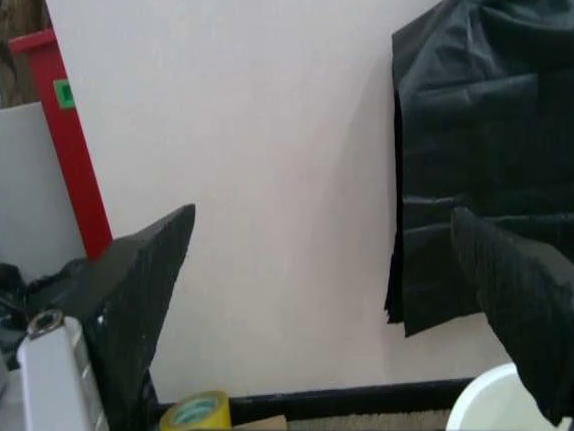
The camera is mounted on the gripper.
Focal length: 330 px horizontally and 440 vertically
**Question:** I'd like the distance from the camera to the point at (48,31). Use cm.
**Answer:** Roughly 58.5 cm.

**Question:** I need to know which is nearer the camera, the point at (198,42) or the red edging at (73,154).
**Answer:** It's the point at (198,42).

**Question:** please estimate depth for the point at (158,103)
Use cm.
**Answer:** Around 48.1 cm.

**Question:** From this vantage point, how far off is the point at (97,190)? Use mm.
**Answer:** Close to 665 mm.

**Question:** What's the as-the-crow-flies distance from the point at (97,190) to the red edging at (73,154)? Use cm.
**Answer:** approx 6.8 cm

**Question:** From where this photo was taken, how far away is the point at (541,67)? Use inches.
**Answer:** About 14.3 in from the camera.

